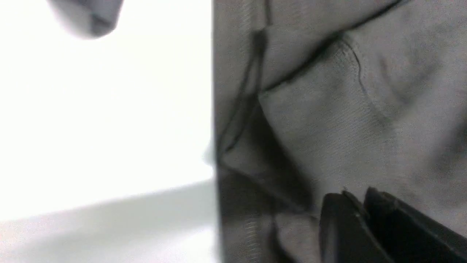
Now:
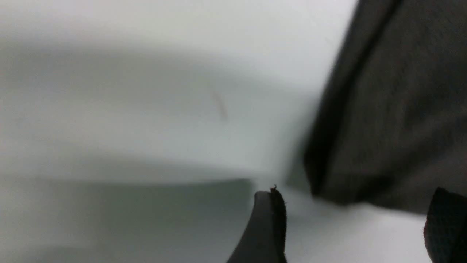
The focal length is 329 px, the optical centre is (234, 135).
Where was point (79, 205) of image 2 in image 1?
out of view
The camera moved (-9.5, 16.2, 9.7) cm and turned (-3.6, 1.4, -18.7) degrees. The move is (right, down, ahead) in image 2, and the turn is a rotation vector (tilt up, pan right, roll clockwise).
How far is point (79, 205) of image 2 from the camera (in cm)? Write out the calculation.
Same point in image 1: out of view, so can't triangulate
Depth: about 12.9 cm
